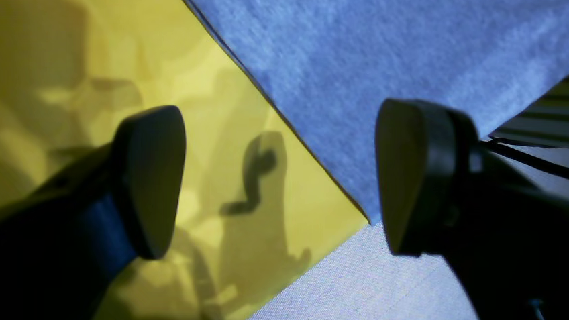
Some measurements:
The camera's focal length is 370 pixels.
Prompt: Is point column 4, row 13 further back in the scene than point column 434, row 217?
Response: Yes

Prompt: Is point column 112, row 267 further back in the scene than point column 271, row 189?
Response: No

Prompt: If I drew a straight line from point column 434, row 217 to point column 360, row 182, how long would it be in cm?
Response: roughly 14.3 centimeters

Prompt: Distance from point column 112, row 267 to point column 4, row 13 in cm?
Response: Roughly 14.4 centimeters.

